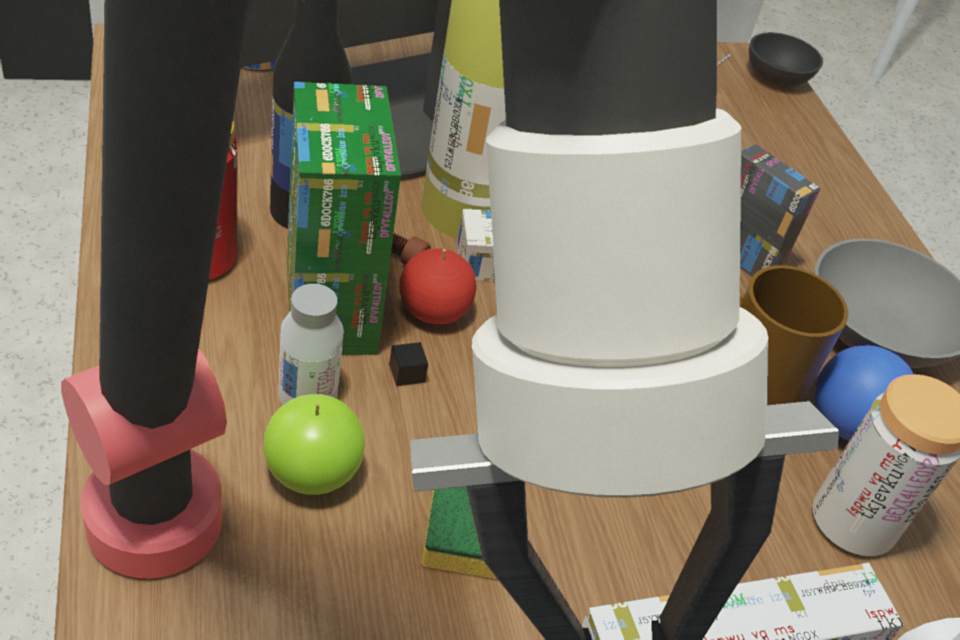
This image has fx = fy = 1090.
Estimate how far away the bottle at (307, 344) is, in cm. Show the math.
Actual size: about 4.1 cm
Edges: (280, 343), (341, 346)
Apparent size = sqrt((341 - 280)^2 + (346 - 343)^2) = 61 px
Depth = focal length * actual size / apparent size = 1090 * 4.1 / 61 = 73.3 cm
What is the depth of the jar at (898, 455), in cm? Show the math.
Actual size: about 13.6 cm
Edges: (839, 546), (946, 384)
Apparent size = sqrt((946 - 839)^2 + (546 - 384)^2) = 194 px
Depth = focal length * actual size / apparent size = 1090 * 13.6 / 194 = 76.4 cm
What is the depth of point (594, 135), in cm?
23.3
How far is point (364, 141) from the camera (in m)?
0.728
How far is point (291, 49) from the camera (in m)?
0.810
